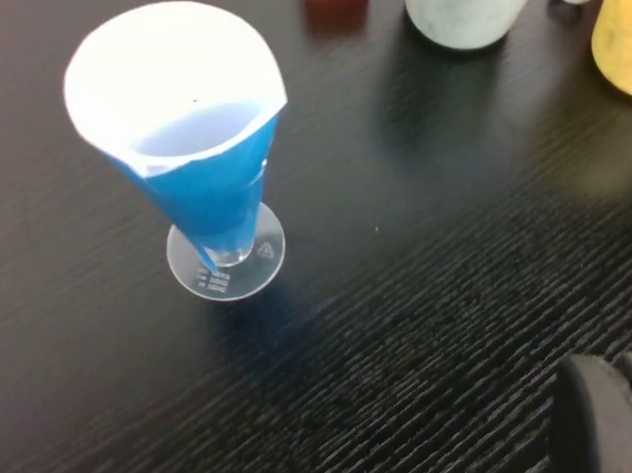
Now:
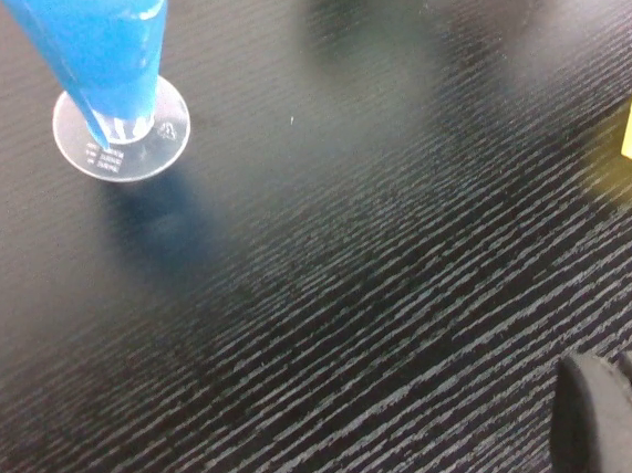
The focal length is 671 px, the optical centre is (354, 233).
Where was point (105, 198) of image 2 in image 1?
[215, 317]
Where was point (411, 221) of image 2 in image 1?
[496, 321]
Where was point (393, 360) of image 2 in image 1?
[488, 464]
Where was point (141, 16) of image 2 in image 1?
[249, 184]
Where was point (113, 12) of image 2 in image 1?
[228, 188]
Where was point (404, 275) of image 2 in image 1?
[494, 376]
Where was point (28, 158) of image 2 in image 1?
[147, 285]
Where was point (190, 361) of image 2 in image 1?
[299, 471]
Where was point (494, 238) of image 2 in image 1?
[579, 334]
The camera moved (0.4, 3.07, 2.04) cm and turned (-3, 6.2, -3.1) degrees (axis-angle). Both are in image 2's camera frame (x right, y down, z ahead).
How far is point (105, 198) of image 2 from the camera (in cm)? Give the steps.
In image 1: (215, 317)
Lens distortion: small
With the camera's turn undone = (215, 317) rotated by (3, -6.2, 3.1) degrees = (135, 274)
Parallax in y = 274 - 198 = 76 px
Pixels from centre = 274 - 233 = 41 px
Depth = (focal length · move down - pixels from centre · move ahead) / parallax = (671 · 3.07 - 41 · 2.04) / 76 = (2059.97 - 83.64) / 76 = 1976.33 / 76 = 26.0 cm
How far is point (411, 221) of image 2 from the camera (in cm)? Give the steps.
In image 1: (496, 321)
Lens distortion: small
With the camera's turn undone = (496, 321) rotated by (3, -6.2, 3.1) degrees = (417, 290)
Parallax in y = 290 - 221 = 69 px
Pixels from centre = 290 - 233 = 57 px
Depth = (focal length · move down - pixels from centre · move ahead) / parallax = (671 · 3.07 - 57 · 2.04) / 69 = (2059.97 - 116.28) / 69 = 1943.69 / 69 = 28.2 cm
